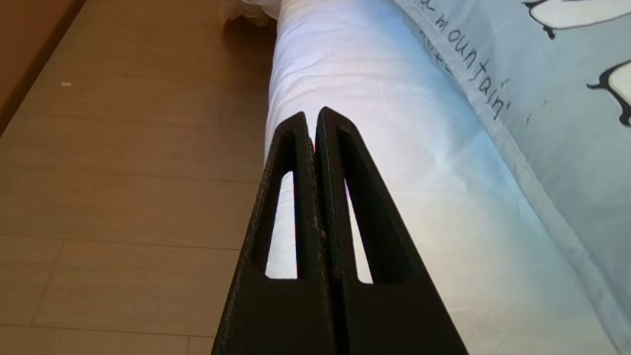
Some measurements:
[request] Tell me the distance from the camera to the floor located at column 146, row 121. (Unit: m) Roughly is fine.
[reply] 1.31m
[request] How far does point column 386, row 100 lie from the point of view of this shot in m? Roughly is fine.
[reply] 0.55m
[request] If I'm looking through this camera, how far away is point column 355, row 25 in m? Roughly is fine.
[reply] 0.66m
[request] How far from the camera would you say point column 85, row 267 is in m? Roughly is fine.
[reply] 1.00m
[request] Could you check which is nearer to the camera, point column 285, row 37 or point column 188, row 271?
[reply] point column 285, row 37
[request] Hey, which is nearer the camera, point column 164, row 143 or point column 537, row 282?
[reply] point column 537, row 282
